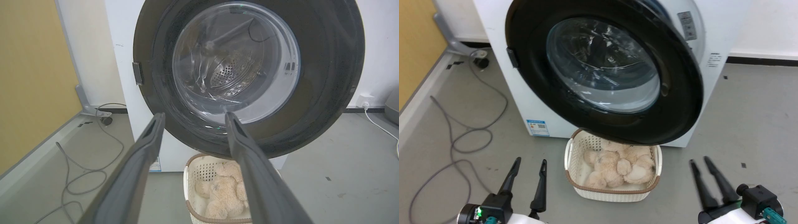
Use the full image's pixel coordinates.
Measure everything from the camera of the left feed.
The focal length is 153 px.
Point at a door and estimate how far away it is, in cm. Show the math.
Position in the image: (327, 77)
Edges: (135, 79), (359, 79)
Size in the image = 359 - 135 = 224 px
Actual size ≈ 48.1 cm
Depth = focal length × actual size / size in the image = 153 × 48.1 / 224 = 32.9 cm
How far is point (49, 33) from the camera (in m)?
0.73
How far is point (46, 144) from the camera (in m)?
0.75
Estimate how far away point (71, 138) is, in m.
0.87
